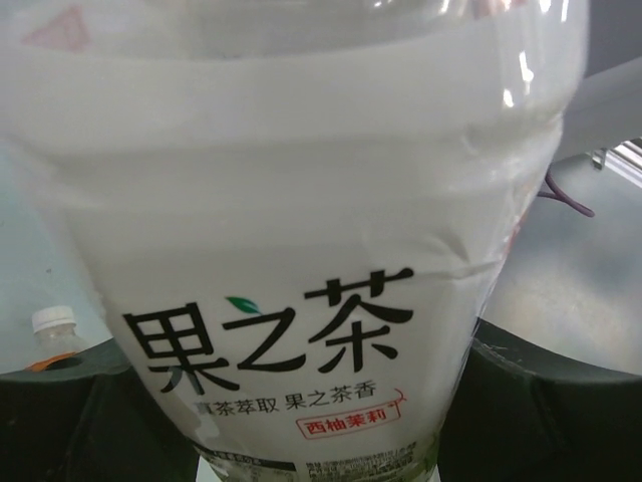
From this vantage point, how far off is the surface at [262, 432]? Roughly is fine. 3 in
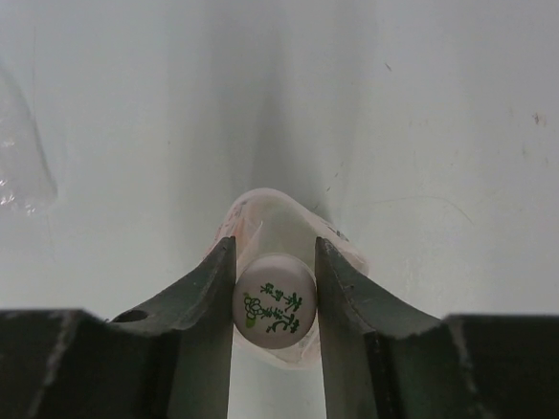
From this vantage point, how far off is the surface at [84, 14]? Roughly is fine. 16 in
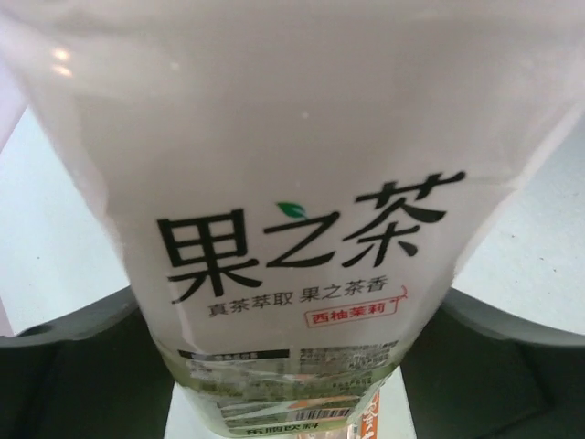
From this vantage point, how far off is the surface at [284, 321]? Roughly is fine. 3 in
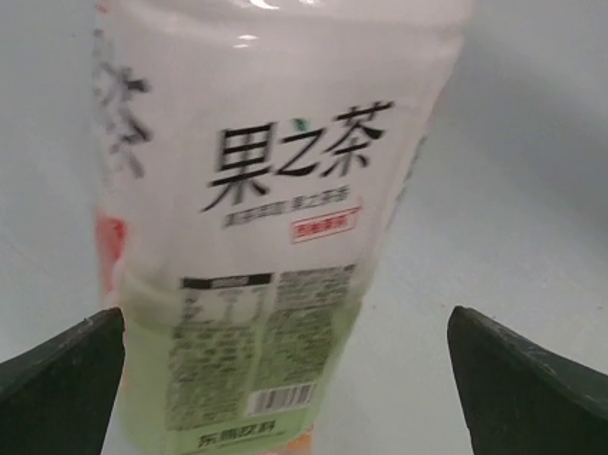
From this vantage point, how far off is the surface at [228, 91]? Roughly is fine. 5 in
